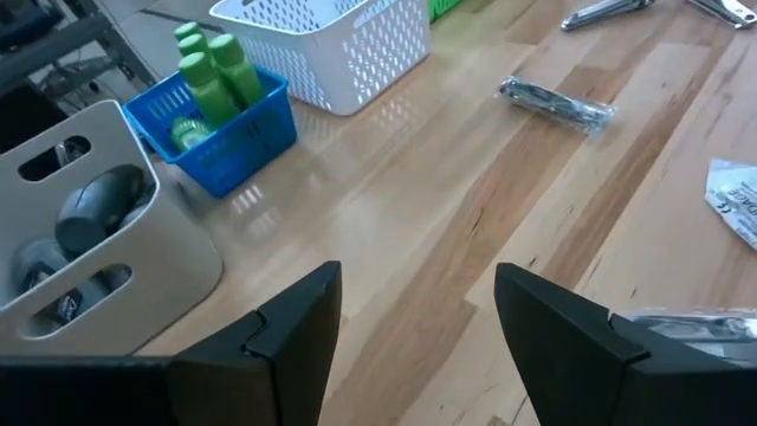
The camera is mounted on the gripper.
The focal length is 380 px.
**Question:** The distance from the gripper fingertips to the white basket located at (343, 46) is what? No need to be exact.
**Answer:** ~249 millimeters

